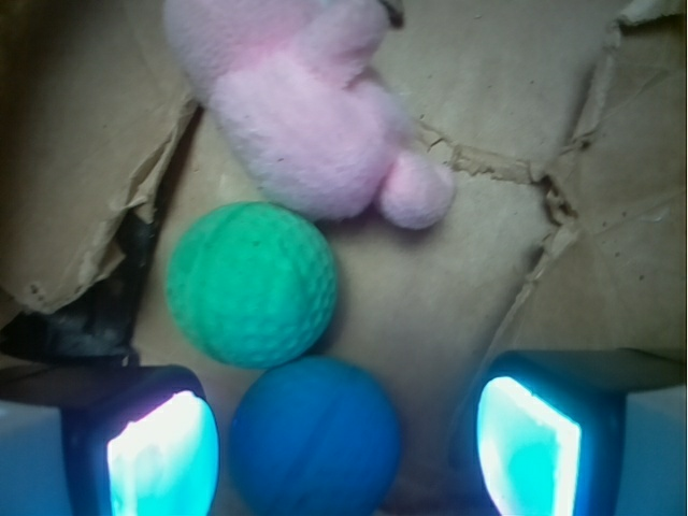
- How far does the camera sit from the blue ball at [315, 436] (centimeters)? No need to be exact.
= 8
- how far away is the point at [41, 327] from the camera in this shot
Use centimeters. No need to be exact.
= 11
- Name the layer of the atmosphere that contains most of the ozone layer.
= The stratosphere
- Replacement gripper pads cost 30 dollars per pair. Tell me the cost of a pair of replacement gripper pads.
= A pair of replacement gripper pads costs 30 dollars.
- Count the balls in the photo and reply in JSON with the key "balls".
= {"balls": 2}
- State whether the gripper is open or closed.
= The gripper is open.
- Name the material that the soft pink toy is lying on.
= The soft pink toy is lying on torn brown cardboard.
